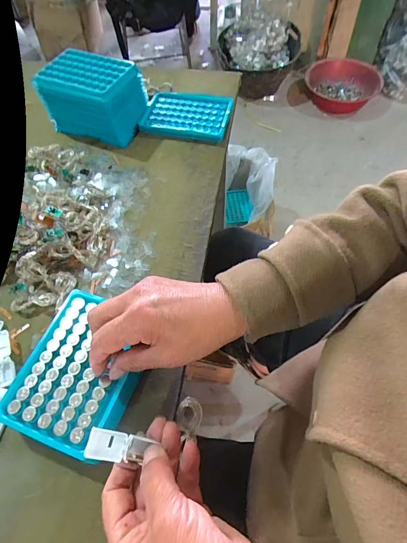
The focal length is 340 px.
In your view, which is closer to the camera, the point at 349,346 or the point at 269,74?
the point at 349,346

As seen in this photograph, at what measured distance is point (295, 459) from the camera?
33.8cm

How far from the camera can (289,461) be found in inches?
13.75

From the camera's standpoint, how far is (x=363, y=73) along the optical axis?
178.1 centimetres

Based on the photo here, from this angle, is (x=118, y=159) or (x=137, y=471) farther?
(x=118, y=159)

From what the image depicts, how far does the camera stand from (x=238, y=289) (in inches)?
10.73

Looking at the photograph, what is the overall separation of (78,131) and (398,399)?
1.720ft

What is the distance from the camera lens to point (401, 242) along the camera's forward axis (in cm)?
28.3

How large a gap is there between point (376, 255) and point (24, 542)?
0.37m

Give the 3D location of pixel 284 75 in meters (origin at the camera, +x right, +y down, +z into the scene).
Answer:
(0.390, -0.940, 1.624)

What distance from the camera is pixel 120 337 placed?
254 mm

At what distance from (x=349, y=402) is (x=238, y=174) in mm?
957

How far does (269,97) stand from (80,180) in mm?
1539

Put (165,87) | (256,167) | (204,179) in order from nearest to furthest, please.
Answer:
(204,179), (165,87), (256,167)

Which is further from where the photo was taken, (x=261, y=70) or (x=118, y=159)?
(x=261, y=70)

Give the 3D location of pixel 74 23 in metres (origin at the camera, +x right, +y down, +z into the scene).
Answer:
(-0.608, -1.169, 1.597)

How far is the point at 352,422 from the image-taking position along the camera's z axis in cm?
20.7

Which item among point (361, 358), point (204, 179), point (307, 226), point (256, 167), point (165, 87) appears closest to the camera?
point (361, 358)

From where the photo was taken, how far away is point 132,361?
0.916 feet

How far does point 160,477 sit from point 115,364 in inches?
3.73

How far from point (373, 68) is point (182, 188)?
74.46 inches

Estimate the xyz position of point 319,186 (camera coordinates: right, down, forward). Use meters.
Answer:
(0.494, -0.364, 1.439)

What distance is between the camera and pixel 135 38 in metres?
1.87
